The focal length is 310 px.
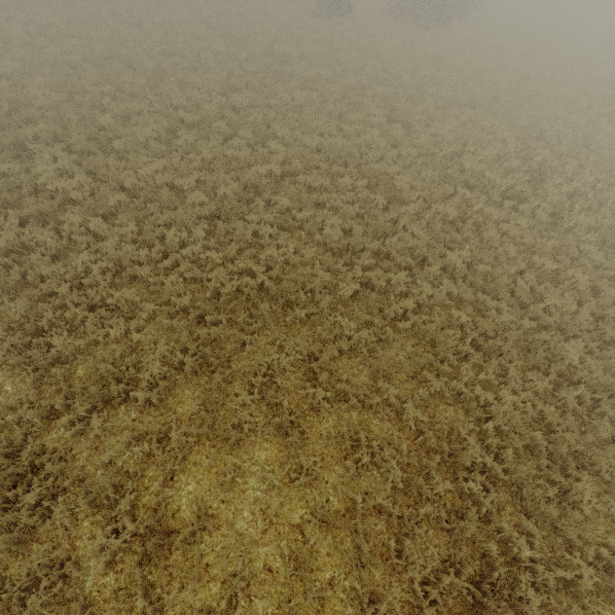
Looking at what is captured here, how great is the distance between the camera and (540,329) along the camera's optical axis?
321 inches

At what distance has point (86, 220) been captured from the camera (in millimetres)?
8765

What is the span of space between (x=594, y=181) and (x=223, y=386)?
50.3 ft

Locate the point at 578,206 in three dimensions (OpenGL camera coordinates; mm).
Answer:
(9504, 3531, -10913)

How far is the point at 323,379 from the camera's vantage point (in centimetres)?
638

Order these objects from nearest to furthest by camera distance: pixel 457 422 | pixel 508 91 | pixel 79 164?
1. pixel 457 422
2. pixel 79 164
3. pixel 508 91

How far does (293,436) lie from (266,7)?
3305cm

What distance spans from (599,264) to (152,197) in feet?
45.8

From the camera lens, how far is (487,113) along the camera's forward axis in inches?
633

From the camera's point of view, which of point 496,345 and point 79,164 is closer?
point 496,345

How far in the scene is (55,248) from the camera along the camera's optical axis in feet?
26.3

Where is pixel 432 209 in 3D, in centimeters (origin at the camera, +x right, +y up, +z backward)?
(405, 316, -1007)

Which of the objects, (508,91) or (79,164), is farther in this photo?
(508,91)

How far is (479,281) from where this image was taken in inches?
343

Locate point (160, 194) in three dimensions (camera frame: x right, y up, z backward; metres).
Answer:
(-4.28, 3.29, -9.04)

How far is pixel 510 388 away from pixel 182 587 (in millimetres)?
6904

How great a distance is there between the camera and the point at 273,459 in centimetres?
575

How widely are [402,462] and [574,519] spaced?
287 cm

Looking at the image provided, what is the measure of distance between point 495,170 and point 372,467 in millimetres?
11912

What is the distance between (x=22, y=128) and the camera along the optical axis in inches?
447

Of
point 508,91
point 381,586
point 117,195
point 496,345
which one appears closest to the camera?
point 381,586

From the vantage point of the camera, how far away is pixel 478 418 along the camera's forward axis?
21.4 feet
